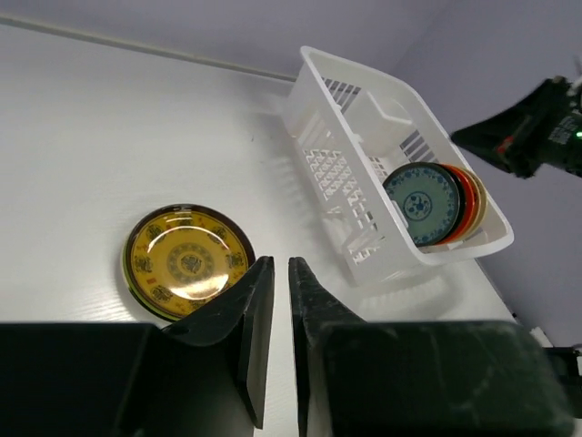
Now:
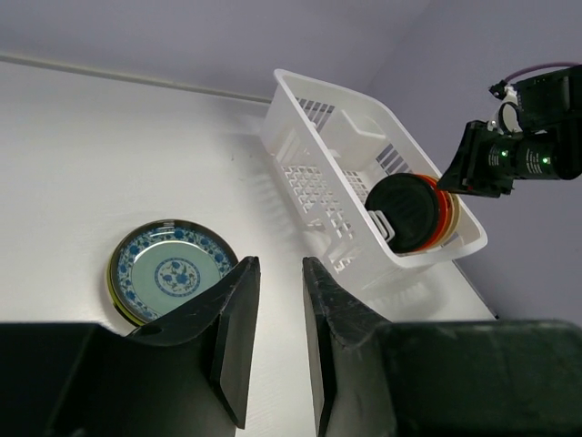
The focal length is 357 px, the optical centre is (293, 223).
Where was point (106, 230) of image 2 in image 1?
[122, 211]
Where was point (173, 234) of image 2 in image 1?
[188, 219]
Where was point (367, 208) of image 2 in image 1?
[389, 198]
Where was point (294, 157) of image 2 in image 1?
[316, 141]
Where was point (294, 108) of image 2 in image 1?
[319, 89]
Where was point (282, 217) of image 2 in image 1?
[301, 203]
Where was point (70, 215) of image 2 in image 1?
[86, 194]
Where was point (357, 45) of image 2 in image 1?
[389, 22]
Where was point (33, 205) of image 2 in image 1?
[49, 183]
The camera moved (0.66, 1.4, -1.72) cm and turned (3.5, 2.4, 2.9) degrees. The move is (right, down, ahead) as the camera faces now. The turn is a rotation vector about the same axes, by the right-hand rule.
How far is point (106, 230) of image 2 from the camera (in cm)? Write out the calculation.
Match in image 1: (122, 211)
Lens distortion: small
With the camera's turn undone = (122, 211) rotated by (-3.5, -2.4, -2.9) degrees = (103, 242)
Parallax in y = 242 - 230 = 12 px
Pixels from centre = 242 - 223 = 19 px
Depth = (focal length · move down - pixels from centre · move ahead) / parallax = (357 · 1.4 - 19 · (-1.72)) / 12 = (499.8 - (-32.68)) / 12 = 532.48 / 12 = 44.4 cm
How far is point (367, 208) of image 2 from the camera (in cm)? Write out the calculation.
Match in image 1: (389, 198)
Lens distortion: small
With the camera's turn undone = (389, 198) rotated by (-3.5, -2.4, -2.9) degrees = (372, 216)
Parallax in y = 216 - 208 = 8 px, too small to triangulate
Estimated depth ≈ 70.5 cm
